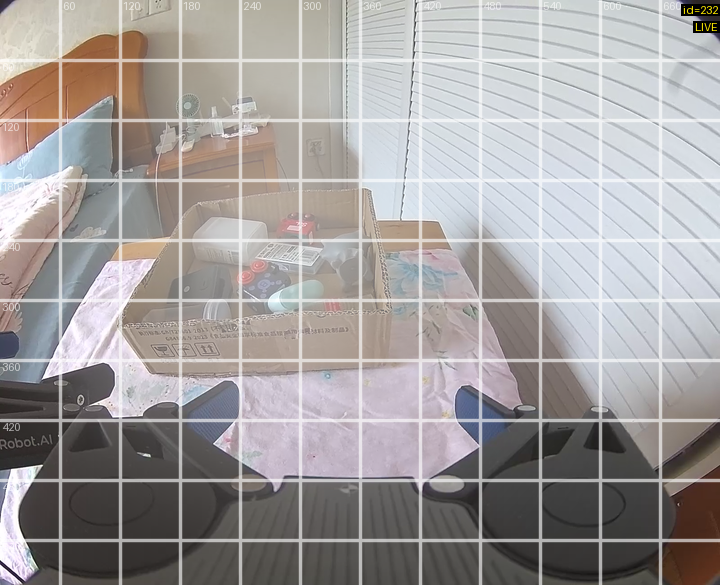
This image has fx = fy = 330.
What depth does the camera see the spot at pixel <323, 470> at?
25.0 cm.
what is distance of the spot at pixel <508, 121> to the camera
39.2 cm.
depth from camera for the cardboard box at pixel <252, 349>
28.5 cm.
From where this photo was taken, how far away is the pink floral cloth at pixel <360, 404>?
29.3 cm.
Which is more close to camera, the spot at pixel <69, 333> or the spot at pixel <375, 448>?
The spot at pixel <375, 448>.
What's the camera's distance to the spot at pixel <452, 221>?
63.2 cm.
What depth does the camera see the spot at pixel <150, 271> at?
32.1 cm.
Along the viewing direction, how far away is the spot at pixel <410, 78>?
62.5 cm.
